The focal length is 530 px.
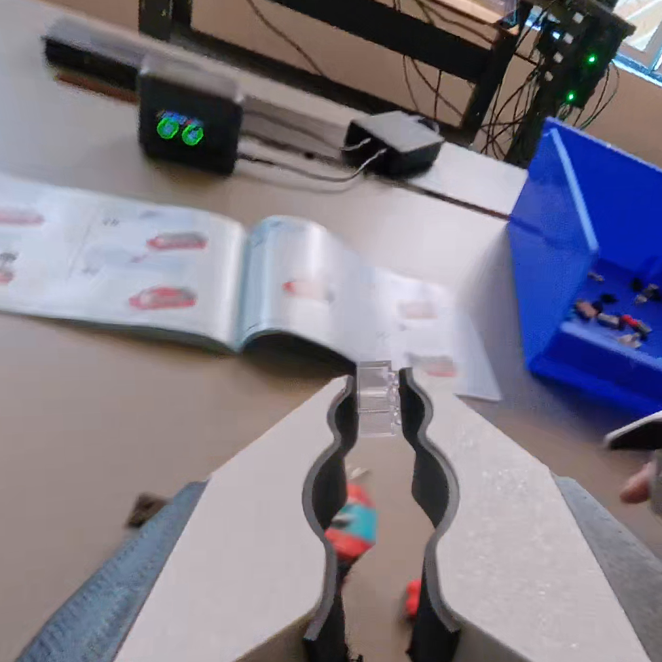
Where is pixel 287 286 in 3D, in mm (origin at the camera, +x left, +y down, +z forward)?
(26, -22, 347)

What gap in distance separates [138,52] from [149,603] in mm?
595

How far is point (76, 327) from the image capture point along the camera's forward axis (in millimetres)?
306

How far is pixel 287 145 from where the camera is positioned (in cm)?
57.6

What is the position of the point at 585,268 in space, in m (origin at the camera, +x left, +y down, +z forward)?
(-0.162, -0.035, 0.335)

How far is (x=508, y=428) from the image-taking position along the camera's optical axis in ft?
1.120

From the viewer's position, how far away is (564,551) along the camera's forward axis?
0.237 ft

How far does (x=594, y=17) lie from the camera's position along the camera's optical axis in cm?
134.8

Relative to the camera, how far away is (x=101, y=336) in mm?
305

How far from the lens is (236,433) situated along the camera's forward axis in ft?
0.910

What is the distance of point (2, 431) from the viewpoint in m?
0.244

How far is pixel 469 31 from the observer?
92.02 inches

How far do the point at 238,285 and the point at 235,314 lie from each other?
2.8 cm

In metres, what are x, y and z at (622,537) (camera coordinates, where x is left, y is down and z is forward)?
(-0.046, 0.033, 0.074)
